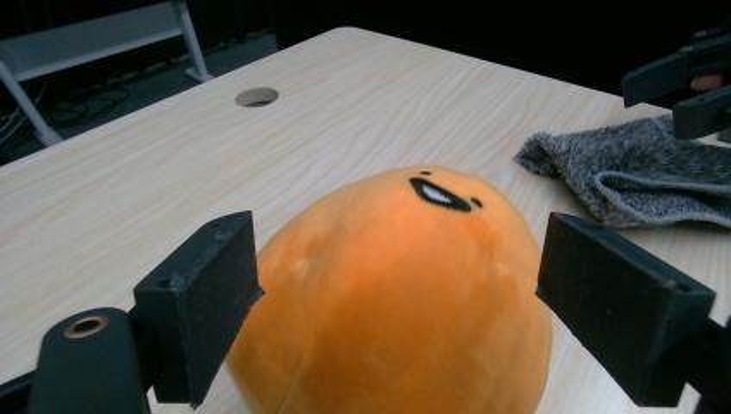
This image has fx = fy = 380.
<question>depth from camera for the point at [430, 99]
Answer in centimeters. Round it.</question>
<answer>42 centimeters.</answer>
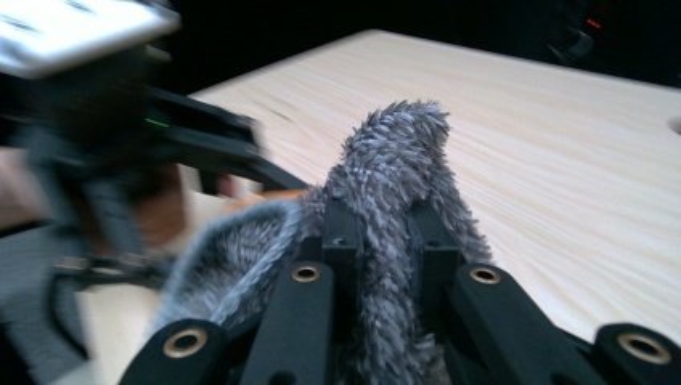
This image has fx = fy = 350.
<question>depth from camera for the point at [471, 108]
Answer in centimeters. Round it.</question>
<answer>42 centimeters.</answer>
